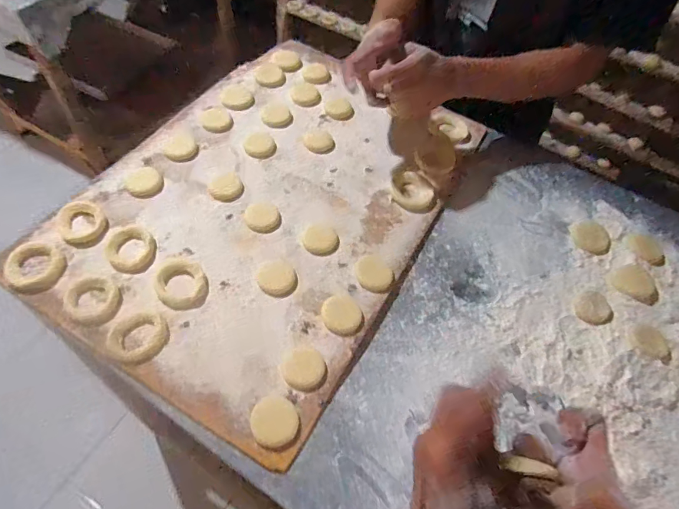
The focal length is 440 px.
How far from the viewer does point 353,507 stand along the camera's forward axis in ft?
1.35

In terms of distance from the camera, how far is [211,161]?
0.63m

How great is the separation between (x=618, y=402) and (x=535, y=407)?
8.7cm

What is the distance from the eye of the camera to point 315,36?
1.93 metres

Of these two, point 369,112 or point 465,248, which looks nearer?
point 465,248

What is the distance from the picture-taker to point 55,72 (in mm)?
1290

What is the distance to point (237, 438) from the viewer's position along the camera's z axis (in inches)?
16.99

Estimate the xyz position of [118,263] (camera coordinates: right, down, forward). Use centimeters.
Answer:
(-27.0, 1.0, 52.2)

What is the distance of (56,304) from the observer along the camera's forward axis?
19.34 inches

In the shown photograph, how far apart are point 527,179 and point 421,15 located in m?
0.35

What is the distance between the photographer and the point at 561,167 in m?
0.72

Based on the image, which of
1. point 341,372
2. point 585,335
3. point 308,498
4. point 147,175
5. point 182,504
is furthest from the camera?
point 182,504

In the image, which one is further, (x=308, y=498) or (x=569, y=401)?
(x=569, y=401)

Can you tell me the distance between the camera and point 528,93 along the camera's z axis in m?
0.74

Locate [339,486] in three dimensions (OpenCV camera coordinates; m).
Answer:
(-0.001, 0.223, 0.421)

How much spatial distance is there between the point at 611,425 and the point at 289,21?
6.438 ft

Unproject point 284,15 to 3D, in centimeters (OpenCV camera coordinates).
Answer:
(-24.7, -106.1, 190.8)

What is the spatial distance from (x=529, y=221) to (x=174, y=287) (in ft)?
1.65

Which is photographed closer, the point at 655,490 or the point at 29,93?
the point at 655,490

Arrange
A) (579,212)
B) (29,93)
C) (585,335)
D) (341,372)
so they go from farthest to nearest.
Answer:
(29,93), (579,212), (585,335), (341,372)

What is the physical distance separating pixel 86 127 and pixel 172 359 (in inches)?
60.09

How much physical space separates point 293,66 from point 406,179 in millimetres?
306

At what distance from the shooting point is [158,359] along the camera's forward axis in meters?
0.47
